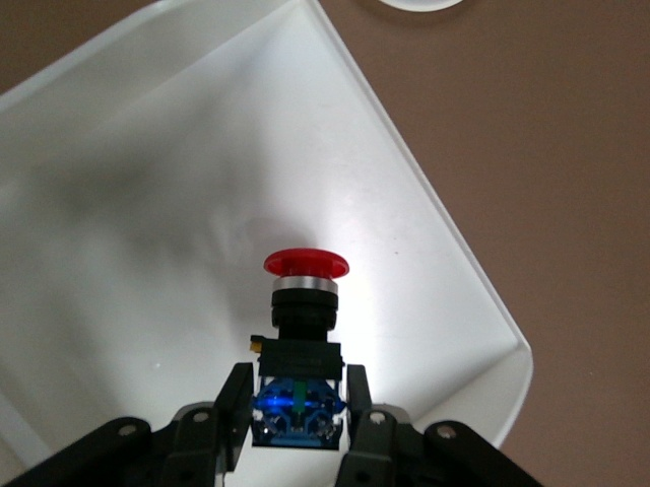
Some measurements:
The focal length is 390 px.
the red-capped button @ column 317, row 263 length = 3.6cm
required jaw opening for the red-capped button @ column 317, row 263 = 1.2cm
